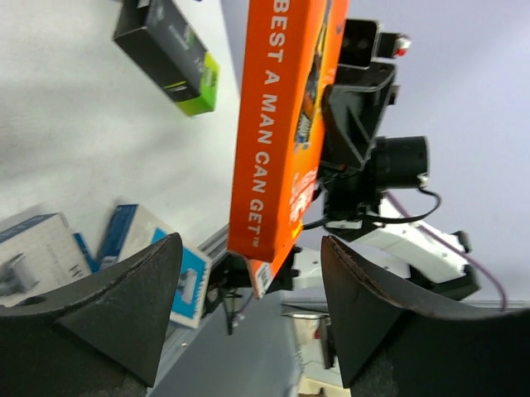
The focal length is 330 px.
Someone sees this photo directly on a screen. Which half, left or right, should they look at to find the black-and-lime box at (x=153, y=33)? -> left
Is the horizontal gap from the black-and-lime box at (x=153, y=33) to the left edge bigger than half the image width? -> no
